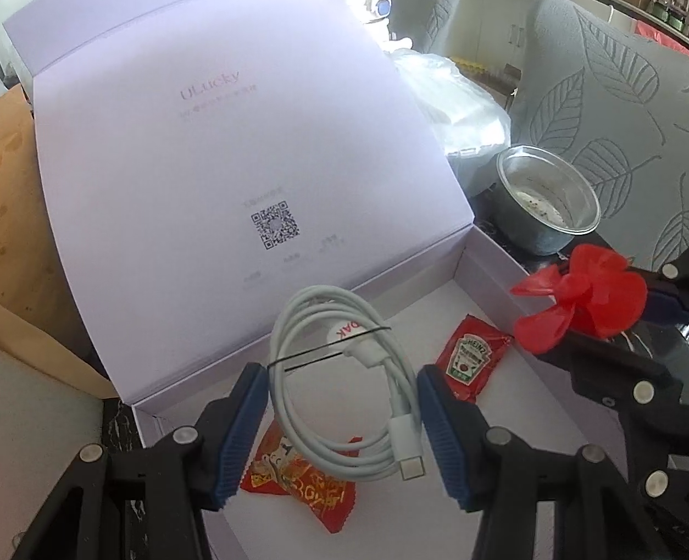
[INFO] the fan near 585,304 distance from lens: 3.4 inches
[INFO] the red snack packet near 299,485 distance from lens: 5.4 inches
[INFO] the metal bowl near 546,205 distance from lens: 10.8 inches
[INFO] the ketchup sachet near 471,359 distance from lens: 7.8 inches
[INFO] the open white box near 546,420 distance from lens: 6.9 inches
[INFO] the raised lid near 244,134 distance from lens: 6.2 inches
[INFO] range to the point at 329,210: 6.6 inches
